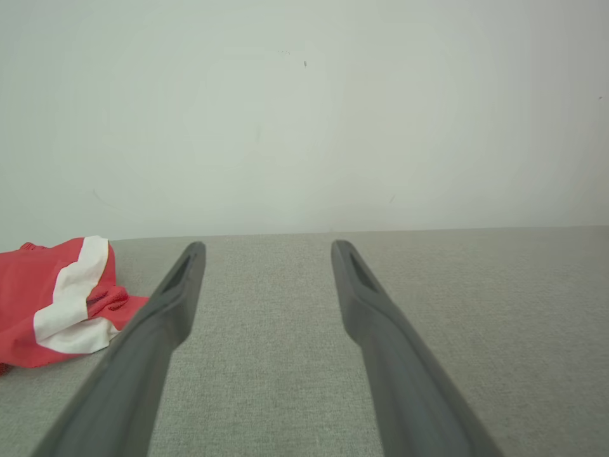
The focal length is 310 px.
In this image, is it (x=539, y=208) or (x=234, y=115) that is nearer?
(x=234, y=115)

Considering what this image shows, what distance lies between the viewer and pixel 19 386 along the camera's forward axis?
206mm

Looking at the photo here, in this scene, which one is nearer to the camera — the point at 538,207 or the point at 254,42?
the point at 254,42

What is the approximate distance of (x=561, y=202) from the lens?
2.309ft

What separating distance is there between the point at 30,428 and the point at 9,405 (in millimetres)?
33

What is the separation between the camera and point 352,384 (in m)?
0.23

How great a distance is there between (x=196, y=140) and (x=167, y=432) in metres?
0.48

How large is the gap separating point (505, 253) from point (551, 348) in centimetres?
17.5

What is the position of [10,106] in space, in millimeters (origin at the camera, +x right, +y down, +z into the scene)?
(-524, -221, 481)

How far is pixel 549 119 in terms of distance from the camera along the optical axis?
0.63 meters

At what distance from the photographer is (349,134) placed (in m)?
0.59

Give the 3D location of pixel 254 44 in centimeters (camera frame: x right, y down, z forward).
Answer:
(-8.3, -30.5, 51.2)

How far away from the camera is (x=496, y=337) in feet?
0.91

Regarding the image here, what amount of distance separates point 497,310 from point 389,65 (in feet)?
1.42

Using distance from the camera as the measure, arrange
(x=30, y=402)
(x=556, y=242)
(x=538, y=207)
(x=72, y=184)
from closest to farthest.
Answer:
(x=30, y=402) → (x=556, y=242) → (x=72, y=184) → (x=538, y=207)

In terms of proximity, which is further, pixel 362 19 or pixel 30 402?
pixel 362 19

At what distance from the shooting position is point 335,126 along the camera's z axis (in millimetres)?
579

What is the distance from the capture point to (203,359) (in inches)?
9.39

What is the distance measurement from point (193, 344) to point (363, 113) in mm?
490

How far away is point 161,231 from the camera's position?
59.9cm

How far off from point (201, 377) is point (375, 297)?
19.2cm

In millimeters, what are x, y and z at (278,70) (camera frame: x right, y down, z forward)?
(-46, -268, 532)

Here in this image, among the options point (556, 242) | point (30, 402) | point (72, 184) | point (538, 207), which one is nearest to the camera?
point (30, 402)
